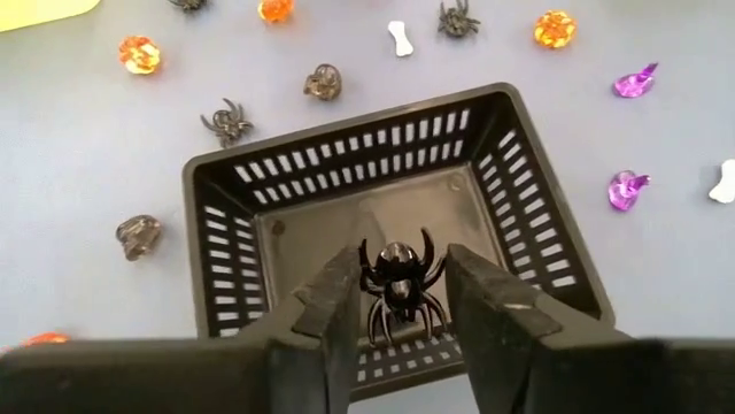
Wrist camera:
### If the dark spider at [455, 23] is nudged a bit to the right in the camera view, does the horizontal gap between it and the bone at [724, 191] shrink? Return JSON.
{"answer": "yes"}

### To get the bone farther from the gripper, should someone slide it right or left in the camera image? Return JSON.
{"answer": "right"}

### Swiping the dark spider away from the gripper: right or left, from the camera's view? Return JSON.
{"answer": "right"}

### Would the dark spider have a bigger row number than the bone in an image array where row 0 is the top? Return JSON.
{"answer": "no"}

